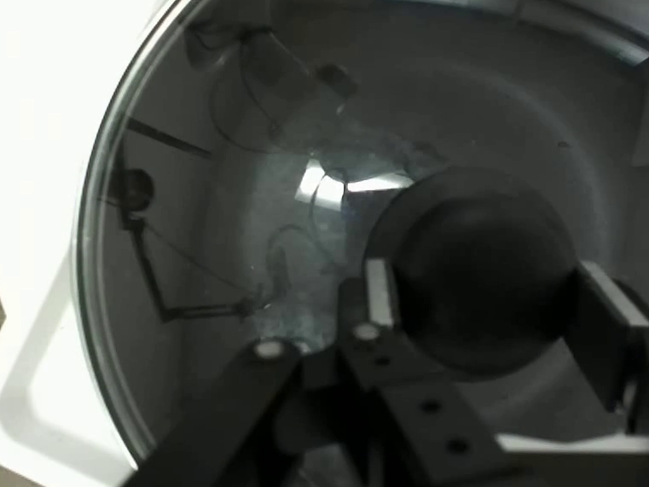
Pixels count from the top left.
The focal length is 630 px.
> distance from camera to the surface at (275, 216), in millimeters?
213 millimeters.
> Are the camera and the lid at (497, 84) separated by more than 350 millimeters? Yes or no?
No.
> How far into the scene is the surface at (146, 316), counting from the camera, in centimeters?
21.6 centimeters.
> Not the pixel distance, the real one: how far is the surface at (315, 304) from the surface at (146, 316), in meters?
0.058 meters.
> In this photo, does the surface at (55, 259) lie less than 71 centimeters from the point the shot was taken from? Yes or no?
Yes.
